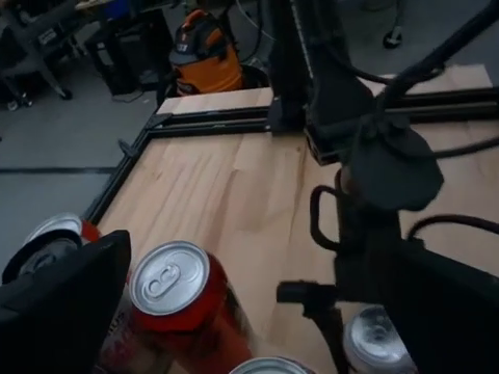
Q: How far laterally do the gripper fingers have to travel to be aligned with the red Coca-Cola can at x=189, y=315?
A. right 1.1 inches
B. left 1.1 inches
A: B
Q: How far forward is the silver can at x=376, y=352, measured from the fingertips along where the gripper points?
A. 1.3 inches
B. 3.1 inches
C. 2.0 inches
D. 4.7 inches
A: D
Q: What's the vertical misalignment between the gripper heading and the red Coca-Cola can at x=189, y=315, seen in the wrist cam?
A. down 3.2 inches
B. up 3.2 inches
A: A
Q: Which horizontal and vertical shift centers the end effector on the silver can at x=376, y=352?
A. left 4.7 inches; down 6.6 inches
B. right 4.7 inches; down 6.6 inches
C. right 4.7 inches; up 6.6 inches
D. left 4.7 inches; up 6.6 inches
A: B
